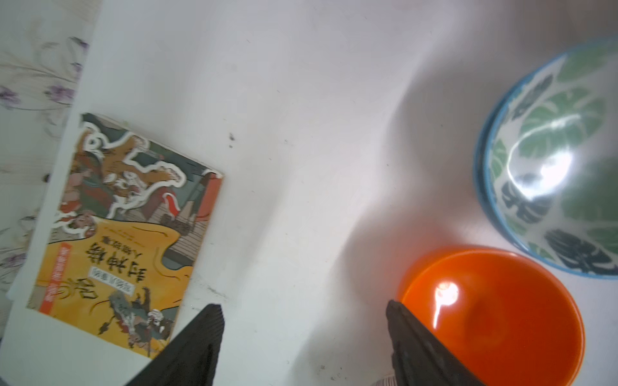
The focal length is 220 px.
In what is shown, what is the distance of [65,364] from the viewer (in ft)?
0.957

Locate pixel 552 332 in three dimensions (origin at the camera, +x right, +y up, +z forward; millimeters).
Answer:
(165, -89, 144)

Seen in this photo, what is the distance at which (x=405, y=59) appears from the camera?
19.1 cm

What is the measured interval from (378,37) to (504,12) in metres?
0.098

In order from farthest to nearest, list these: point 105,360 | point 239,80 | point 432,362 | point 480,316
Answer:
point 105,360 → point 239,80 → point 480,316 → point 432,362

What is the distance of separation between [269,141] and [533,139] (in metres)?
0.213

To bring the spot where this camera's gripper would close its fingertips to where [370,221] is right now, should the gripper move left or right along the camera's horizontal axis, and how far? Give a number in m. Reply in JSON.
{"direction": "right", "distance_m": 0.062}

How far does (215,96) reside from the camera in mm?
226

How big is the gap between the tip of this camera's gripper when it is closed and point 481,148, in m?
0.137

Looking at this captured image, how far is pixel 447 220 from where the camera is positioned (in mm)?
194

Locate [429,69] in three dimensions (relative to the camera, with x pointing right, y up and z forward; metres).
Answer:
(0.108, 0.098, 0.188)

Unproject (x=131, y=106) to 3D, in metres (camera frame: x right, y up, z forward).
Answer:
(-0.197, 0.089, 0.245)

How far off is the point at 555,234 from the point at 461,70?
13.4cm

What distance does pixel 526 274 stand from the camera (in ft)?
0.467

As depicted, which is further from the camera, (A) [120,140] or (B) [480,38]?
(A) [120,140]

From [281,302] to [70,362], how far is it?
313 millimetres

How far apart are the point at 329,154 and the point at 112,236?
262 mm

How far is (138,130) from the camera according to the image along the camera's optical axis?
0.246 metres

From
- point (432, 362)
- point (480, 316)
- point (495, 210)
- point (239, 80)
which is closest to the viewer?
point (432, 362)

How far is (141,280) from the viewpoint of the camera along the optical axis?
0.250 metres

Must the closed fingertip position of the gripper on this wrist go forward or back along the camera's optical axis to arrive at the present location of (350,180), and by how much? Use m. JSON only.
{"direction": "forward", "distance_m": 0.112}

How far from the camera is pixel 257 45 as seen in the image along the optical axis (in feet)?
0.703

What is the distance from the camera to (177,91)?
0.233 meters

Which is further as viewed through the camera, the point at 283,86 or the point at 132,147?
the point at 132,147

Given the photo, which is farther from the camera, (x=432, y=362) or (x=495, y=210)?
(x=495, y=210)

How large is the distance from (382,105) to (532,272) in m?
0.154

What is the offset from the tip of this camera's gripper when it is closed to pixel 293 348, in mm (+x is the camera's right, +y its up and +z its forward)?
(-13, -106, 135)
